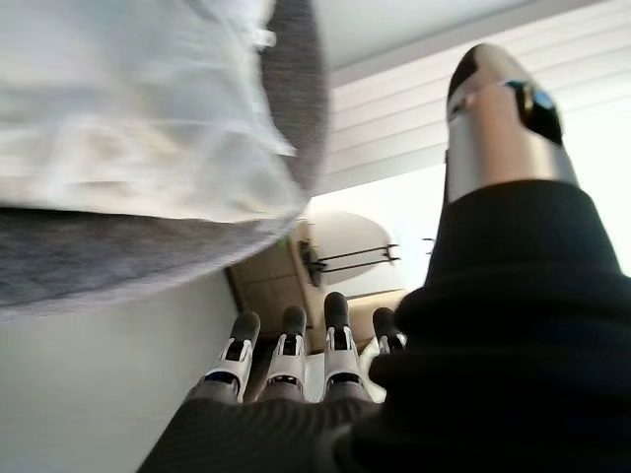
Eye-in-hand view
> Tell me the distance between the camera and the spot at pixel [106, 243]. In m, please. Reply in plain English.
Approximately 0.205 meters.
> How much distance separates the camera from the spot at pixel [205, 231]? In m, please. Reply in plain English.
Roughly 0.262 meters.
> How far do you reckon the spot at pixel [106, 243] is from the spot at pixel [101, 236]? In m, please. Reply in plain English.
That's roughly 0.006 meters.
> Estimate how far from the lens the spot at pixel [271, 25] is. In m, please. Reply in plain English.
Close to 0.485 meters.
